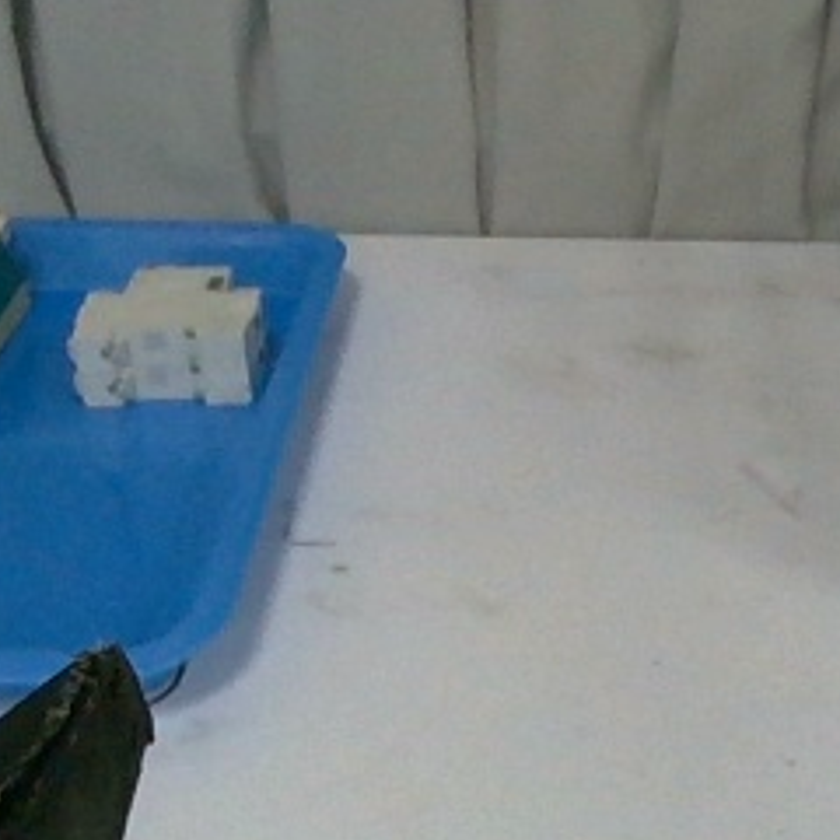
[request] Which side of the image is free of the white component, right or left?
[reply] right
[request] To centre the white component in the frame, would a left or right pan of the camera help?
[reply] left
